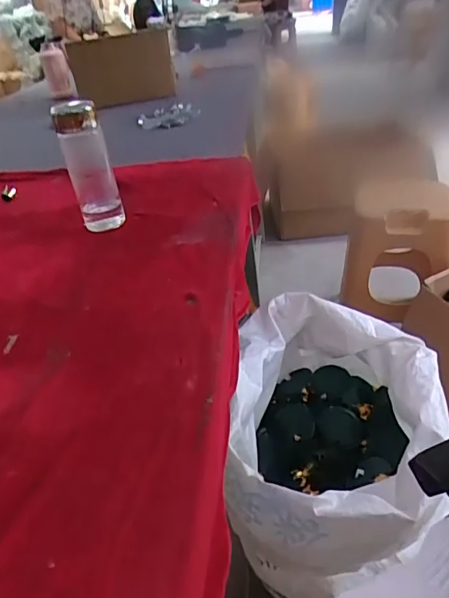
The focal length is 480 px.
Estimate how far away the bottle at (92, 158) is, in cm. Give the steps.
Opposite edges: (69, 100), (109, 230)
Actual size ≈ 21.9 cm
Size in the image = √((109 - 69)² + (230 - 100)²) = 136 px
Distance = focal length × actual size / size in the image = 480 × 21.9 / 136 = 77.3 cm
